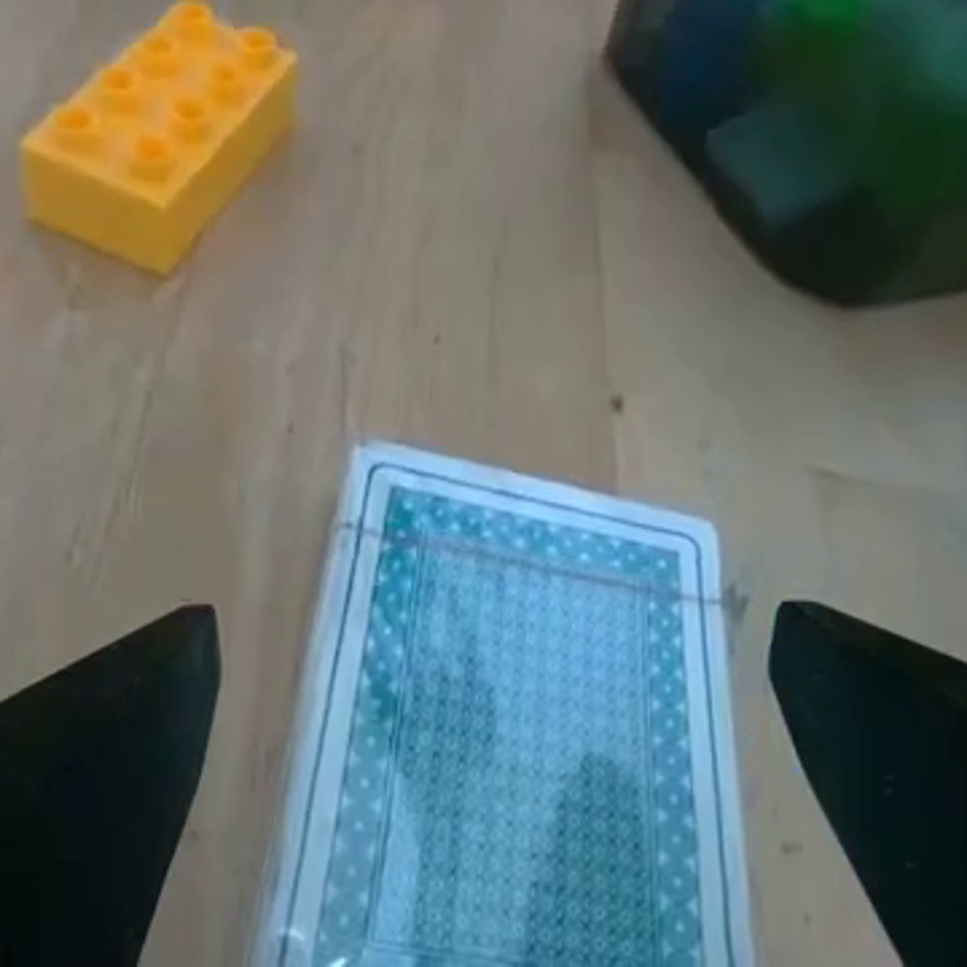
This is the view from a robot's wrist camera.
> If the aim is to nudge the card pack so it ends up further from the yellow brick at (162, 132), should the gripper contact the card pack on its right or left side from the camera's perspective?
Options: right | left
left
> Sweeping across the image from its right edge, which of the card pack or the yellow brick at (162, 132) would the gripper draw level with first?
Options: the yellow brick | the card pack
the card pack
